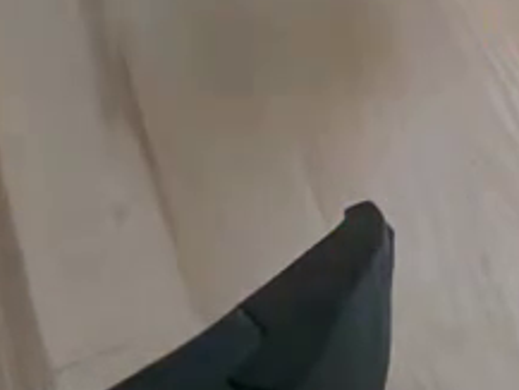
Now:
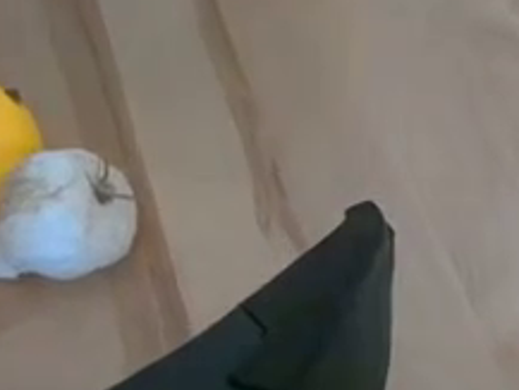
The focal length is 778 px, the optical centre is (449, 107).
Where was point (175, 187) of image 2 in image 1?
[5, 67]
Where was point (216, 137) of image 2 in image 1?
[56, 17]
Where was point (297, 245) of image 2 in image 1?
[139, 137]
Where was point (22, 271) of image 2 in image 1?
out of view
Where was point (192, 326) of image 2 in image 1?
[14, 215]
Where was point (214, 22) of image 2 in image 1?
out of view
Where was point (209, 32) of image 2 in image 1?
out of view
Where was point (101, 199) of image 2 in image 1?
out of view
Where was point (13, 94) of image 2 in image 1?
out of view
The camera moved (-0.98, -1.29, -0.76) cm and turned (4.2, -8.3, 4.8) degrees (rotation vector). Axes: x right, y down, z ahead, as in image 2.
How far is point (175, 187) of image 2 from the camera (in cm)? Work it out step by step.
In image 1: (5, 67)
Lens distortion: small
Without the rotation = (5, 67) rotated by (-4.2, 8.3, -4.8) degrees = (144, 155)
Disparity in y = 155 − 187 = -32 px
Pixels from centre = 155 − 107 = 48 px
Depth = (focal length × move down − pixels from centre × move ahead) / disparity = (778 × (-1.29) − 48 × (-0.76)) / (-32) = (-1003.62 − (-36.48)) / (-32) = -967.14 / (-32) = 30.2 cm
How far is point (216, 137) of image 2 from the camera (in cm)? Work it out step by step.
In image 1: (56, 17)
Lens distortion: small
Without the rotation = (56, 17) rotated by (-4.2, 8.3, -4.8) degrees = (187, 105)
Disparity in y = 105 − 137 = -32 px
Pixels from centre = 105 − 107 = -2 px
Depth = (focal length × move down − pixels from centre × move ahead) / disparity = (778 × (-1.29) − (-2) × (-0.76)) / (-32) = (-1003.62 − 1.52) / (-32) = -1005.14 / (-32) = 31.4 cm
